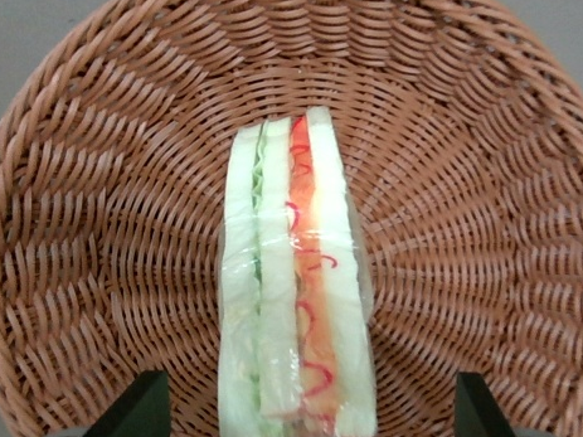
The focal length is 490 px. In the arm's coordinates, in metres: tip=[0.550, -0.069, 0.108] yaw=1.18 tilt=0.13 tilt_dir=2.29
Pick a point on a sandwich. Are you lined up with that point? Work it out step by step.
Sandwich: at (295, 319)
Spot straight below the gripper: (316, 380)
Gap right in the image ≈ -0.007 m
Gap up in the image ≈ 0.021 m
Image right, in the arm's axes = (cos(yaw), sin(yaw)) = (cos(1.18), sin(1.18)) = (0.381, 0.925)
Image up, in the arm's axes = (-sin(yaw), cos(yaw)) = (-0.925, 0.381)
Move = gap right * image right + gap up * image up = -0.007 * (0.381, 0.925) + 0.021 * (-0.925, 0.381) = (-0.022, 0.002) m
Target = tip + move = (0.550, -0.069) + (-0.022, 0.002) = (0.528, -0.067) m
Distance to move = sqrt((-0.022)^2 + 0.002^2) = 0.022 m
Lined up (within 0.02 m)? 0.022 >= 0.02, so no
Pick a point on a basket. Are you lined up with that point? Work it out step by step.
Basket: at (500, 205)
Spot straight below the gripper: (316, 380)
Gap right in the image ≈ 0.096 m
Gap up in the image ≈ 0.056 m
Image right, in the arm's axes = (cos(yaw), sin(yaw)) = (cos(1.18), sin(1.18)) = (0.381, 0.925)
Image up, in the arm's axes = (-sin(yaw), cos(yaw)) = (-0.925, 0.381)
Move = gap right * image right + gap up * image up = 0.096 * (0.381, 0.925) + 0.056 * (-0.925, 0.381) = (-0.015, 0.110) m
Target = tip + move = (0.550, -0.069) + (-0.015, 0.110) = (0.535, 0.041) m
Distance to move = sqrt((-0.015)^2 + 0.110^2) = 0.111 m
Lined up (within 0.02 m)? 0.111 >= 0.02, so no
